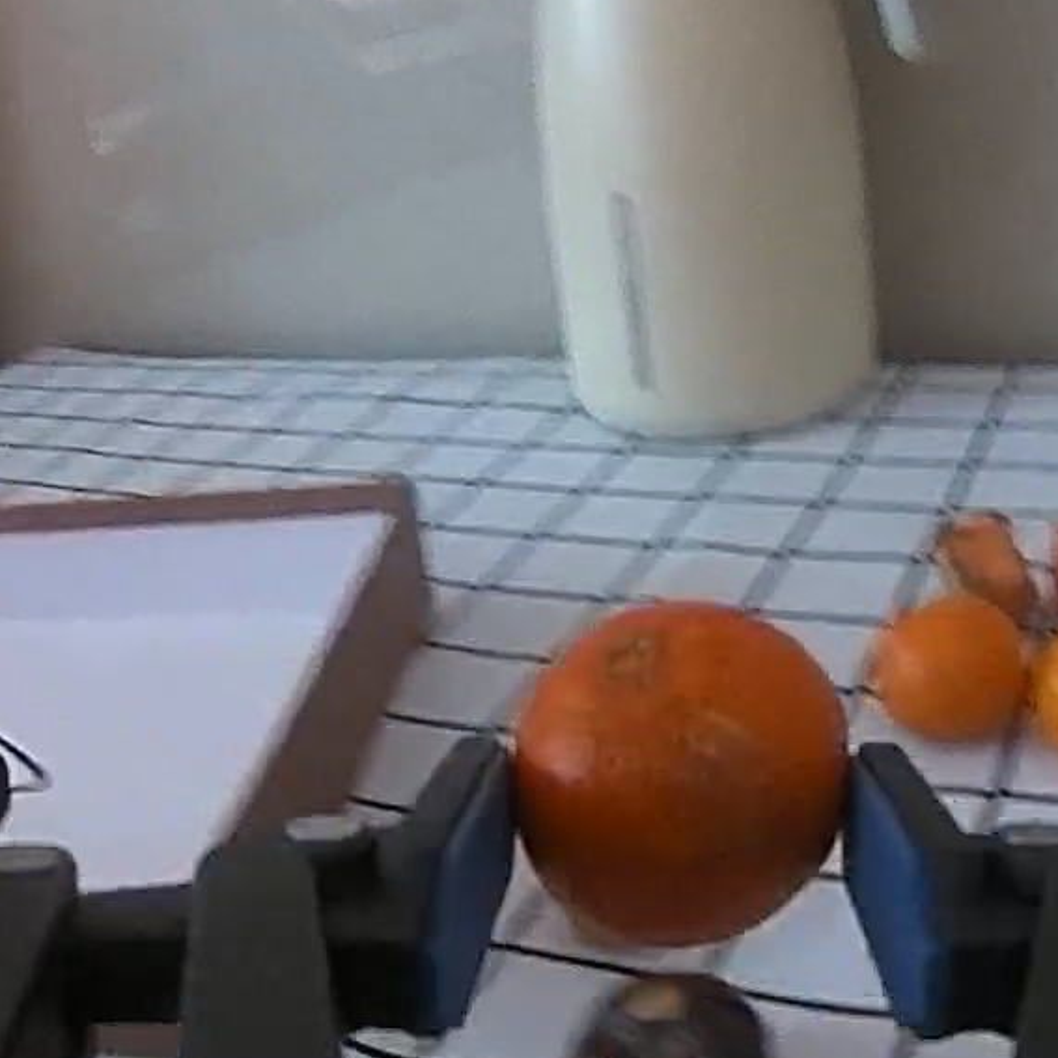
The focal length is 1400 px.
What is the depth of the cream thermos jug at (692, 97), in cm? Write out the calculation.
Actual size ≈ 12.9 cm
Endpoints: (538, 97), (853, 97)
Size in the image = 853 - 538 = 315 px
Depth = focal length × actual size / size in the image = 1400 × 12.9 / 315 = 57.3 cm
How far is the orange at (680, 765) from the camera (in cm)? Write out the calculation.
Actual size ≈ 3.5 cm
Endpoints: (680, 603), (680, 945)
Size in the image = 945 - 603 = 342 px
Depth = focal length × actual size / size in the image = 1400 × 3.5 / 342 = 14.3 cm
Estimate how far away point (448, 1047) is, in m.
0.273
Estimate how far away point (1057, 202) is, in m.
0.603
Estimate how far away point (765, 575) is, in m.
0.461
